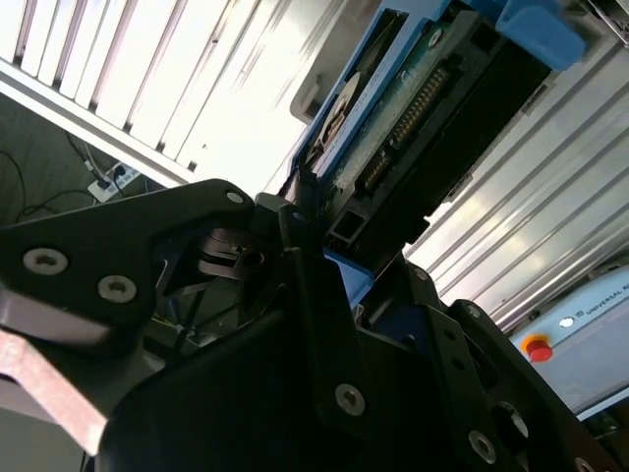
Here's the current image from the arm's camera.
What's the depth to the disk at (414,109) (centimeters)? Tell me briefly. In camera coordinates, the disk at (414,109) has a depth of 11.0 centimeters.
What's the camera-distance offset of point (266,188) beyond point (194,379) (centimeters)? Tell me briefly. The depth of point (266,188) exceeds that of point (194,379) by 39.1 centimeters.
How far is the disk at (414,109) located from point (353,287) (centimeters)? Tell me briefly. Between the disk at (414,109) and point (353,287), the distance is 6.0 centimeters.
